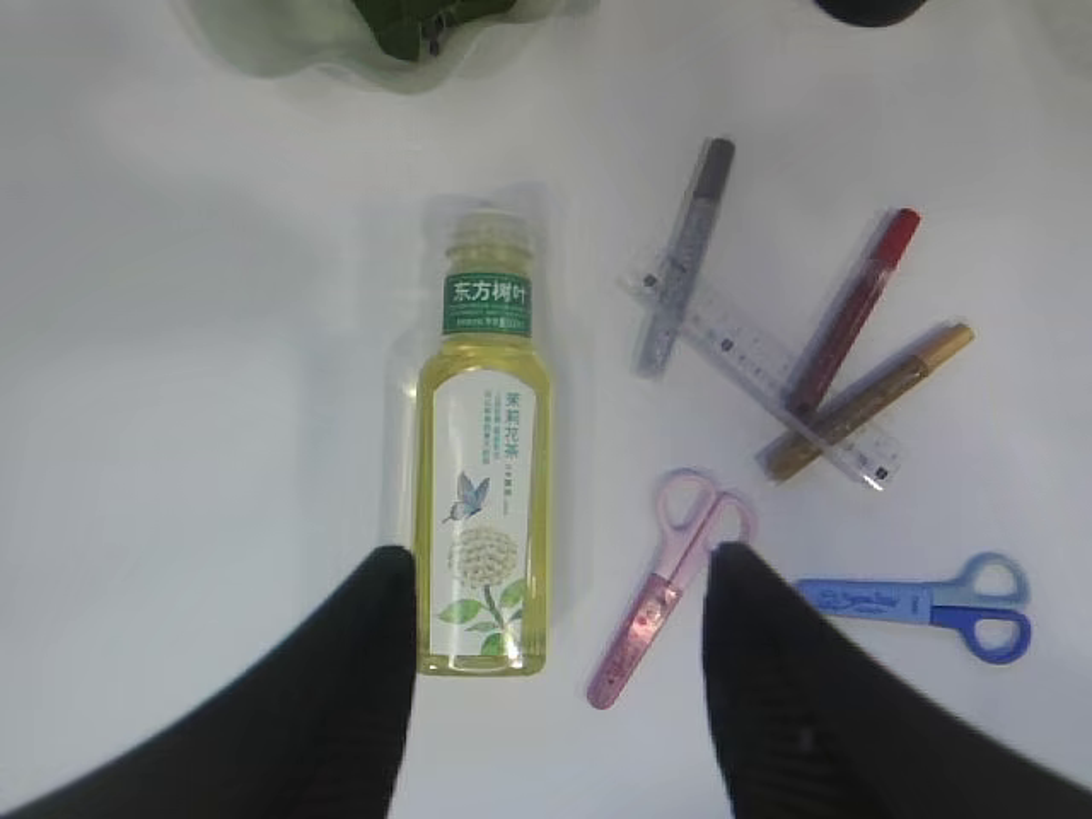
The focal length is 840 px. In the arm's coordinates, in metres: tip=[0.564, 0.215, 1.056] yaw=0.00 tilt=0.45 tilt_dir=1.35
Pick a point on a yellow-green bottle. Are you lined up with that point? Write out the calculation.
Yellow-green bottle: pixel (483, 388)
Going straight down, the gripper lands at: (496, 506)
Error right in the image ≈ -0.006 m
Error up in the image ≈ 0.049 m
Image right, in the arm's axes = (cos(yaw), sin(yaw)) = (cos(0.00), sin(0.00)) = (1.000, 0.000)
Image up, in the arm's axes = (-sin(yaw), cos(yaw)) = (0.000, 1.000)
Move = error right * image right + error up * image up = -0.006 * (1.000, 0.000) + 0.049 * (0.000, 1.000) = (-0.006, 0.049) m
New position = tip + move = (0.564, 0.215) + (-0.006, 0.049) = (0.558, 0.264) m
Distance to move = sqrt((-0.006)^2 + 0.049^2) = 0.049 m
Lined up (within 0.02 m)? 0.049 >= 0.02, so no
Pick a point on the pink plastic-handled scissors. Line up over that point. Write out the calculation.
Pink plastic-handled scissors: pixel (688, 538)
Going straight down, the gripper lands at: (496, 506)
Error right in the image ≈ 0.098 m
Error up in the image ≈ -0.021 m
Image right, in the arm's axes = (cos(yaw), sin(yaw)) = (cos(0.00), sin(0.00)) = (1.000, 0.000)
Image up, in the arm's axes = (-sin(yaw), cos(yaw)) = (0.000, 1.000)
Move = error right * image right + error up * image up = 0.098 * (1.000, 0.000) + (-0.021) * (0.000, 1.000) = (0.098, -0.021) m
New position = tip + move = (0.564, 0.215) + (0.098, -0.021) = (0.662, 0.194) m
Distance to move = sqrt(0.098^2 + (-0.021)^2) = 0.100 m
Lined up before moving (within 0.02 m)? 0.100 >= 0.02, so no
